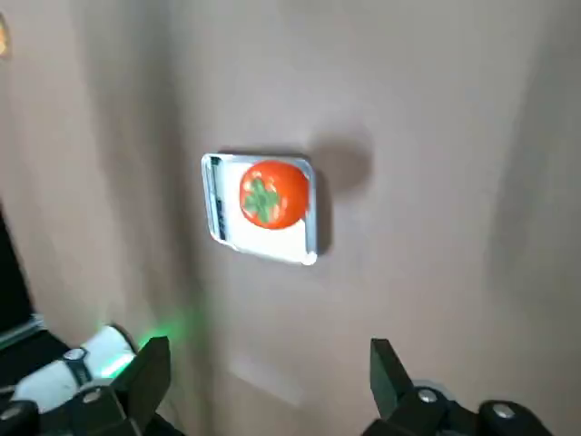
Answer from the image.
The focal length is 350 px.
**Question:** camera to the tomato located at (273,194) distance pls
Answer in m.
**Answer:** 0.390 metres.

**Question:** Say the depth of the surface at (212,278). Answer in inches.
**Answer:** Looks like 26.1 inches.

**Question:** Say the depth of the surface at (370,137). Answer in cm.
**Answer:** I'd say 41.1 centimetres.

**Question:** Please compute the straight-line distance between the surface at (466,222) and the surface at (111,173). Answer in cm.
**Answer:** Just about 69.7 centimetres.

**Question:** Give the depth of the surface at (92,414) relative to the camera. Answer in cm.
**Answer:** 9.0 centimetres, roughly.

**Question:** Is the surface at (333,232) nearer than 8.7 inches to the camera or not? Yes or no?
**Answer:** no

